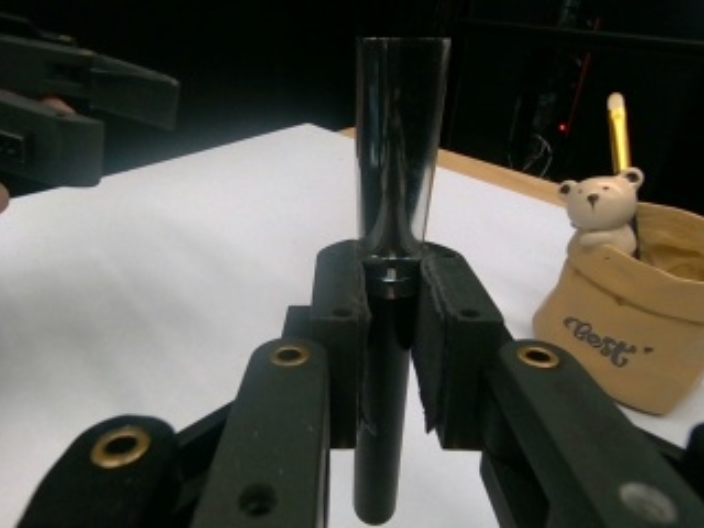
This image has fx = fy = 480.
[request] Given point (x=447, y=388) and point (x=324, y=113), return the one farther from the camera.
[reply] Point (x=324, y=113).
[request] Am I right that point (x=245, y=205) is closer to the camera than point (x=289, y=254), or not? Yes or no?
[reply] No.
[request] In this picture, how far from the camera is point (x=216, y=295) (cm)?
[reply] 30.9 centimetres.
[request] How far off is point (x=45, y=251) from whoever took this picture (cm)?
[reply] 35.2 centimetres.
[request] How far away does point (x=207, y=40) sit from the point where this was shot (cm)?
[reply] 103.0 centimetres.
[request] What is the distance between point (x=45, y=251) and point (x=207, y=40), measured point to point (cm)?
[reply] 83.3 centimetres.
[request] If you stretched a string from point (x=447, y=388) straight to point (x=289, y=254), how long would it be (cm)?
[reply] 28.5 centimetres.
[request] I'm wondering how far point (x=216, y=295) is from point (x=324, y=113). Give it in cm.
[reply] 112.9 centimetres.
